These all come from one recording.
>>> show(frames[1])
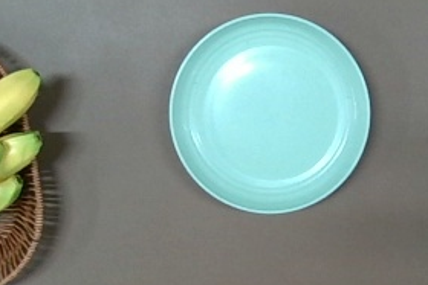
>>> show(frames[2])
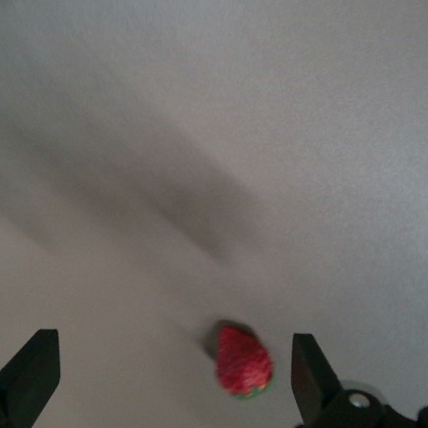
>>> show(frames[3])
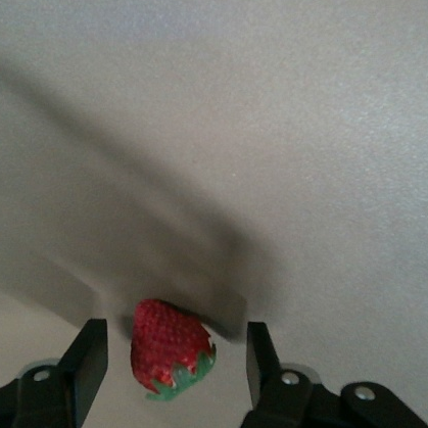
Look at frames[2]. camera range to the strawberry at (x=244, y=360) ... 20.8 cm
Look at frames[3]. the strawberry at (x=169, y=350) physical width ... 3.3 cm
